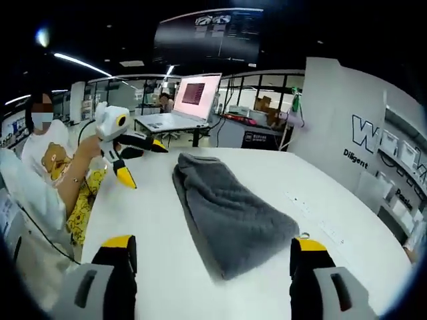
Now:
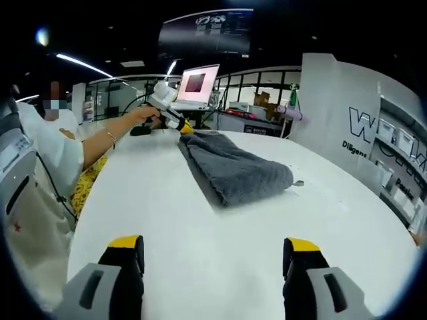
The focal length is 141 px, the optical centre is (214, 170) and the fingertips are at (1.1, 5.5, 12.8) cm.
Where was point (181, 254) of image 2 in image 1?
out of view
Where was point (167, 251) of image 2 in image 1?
out of view
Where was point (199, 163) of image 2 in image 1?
[196, 221]
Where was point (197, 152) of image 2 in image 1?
[194, 202]
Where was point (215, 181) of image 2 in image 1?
[215, 251]
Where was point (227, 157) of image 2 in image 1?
[228, 208]
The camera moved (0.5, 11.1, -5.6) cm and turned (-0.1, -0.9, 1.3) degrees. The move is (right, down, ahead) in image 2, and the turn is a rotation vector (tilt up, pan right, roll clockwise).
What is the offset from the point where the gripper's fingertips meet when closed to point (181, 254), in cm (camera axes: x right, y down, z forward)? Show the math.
Same point in image 1: out of view, so can't triangulate
Depth: about 14.4 cm
Right of the camera: about -3.9 cm
Down from the camera: about 10.0 cm
Offset = (right, down, depth) - fingertips = (-3.9, 10.0, 14.4) - (1.1, 5.5, 12.8) = (-5.0, 4.5, 1.6) cm
If I closed now, would that point be between the fingertips? no
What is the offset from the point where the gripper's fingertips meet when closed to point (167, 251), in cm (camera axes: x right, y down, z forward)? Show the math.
Same point in image 1: out of view, so can't triangulate
Depth: about 14.3 cm
Right of the camera: about -5.6 cm
Down from the camera: about 9.8 cm
Offset = (right, down, depth) - fingertips = (-5.6, 9.8, 14.3) - (1.1, 5.5, 12.8) = (-6.7, 4.3, 1.5) cm
If I closed now, would that point be between the fingertips? no
